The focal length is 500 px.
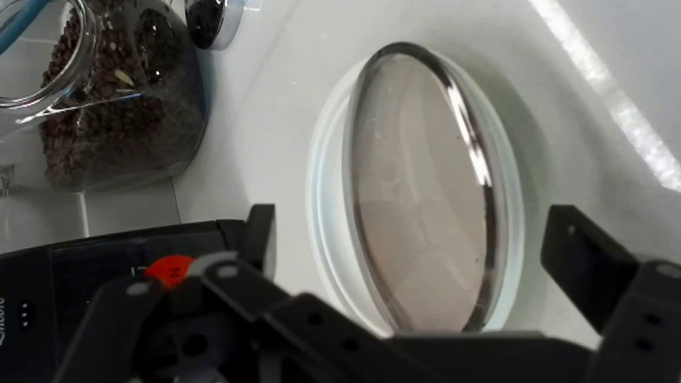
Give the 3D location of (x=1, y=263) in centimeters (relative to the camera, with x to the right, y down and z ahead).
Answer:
(-22.4, 4.8, 32.0)

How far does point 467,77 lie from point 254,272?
12.1 cm

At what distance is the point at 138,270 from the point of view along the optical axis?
34.6cm

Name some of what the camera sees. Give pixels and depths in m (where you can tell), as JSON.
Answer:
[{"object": "round clear lid", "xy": [420, 197]}, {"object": "white plate", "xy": [324, 197], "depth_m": 0.288}]

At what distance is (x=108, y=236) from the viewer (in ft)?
1.199

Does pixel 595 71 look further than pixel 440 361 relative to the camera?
Yes

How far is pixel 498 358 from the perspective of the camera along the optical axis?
0.306ft

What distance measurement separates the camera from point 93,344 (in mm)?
90

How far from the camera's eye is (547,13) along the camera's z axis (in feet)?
0.599

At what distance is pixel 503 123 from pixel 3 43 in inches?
13.42

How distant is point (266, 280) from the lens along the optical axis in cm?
11.4

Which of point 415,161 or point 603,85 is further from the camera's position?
point 415,161

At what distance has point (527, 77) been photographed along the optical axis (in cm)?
19.1

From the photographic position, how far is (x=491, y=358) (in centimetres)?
9.3

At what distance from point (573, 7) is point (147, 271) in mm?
299

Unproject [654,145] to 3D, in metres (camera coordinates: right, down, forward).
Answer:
(0.095, -0.014, 0.157)

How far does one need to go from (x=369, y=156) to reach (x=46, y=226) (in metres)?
0.437

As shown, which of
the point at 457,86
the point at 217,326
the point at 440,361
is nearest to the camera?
the point at 440,361
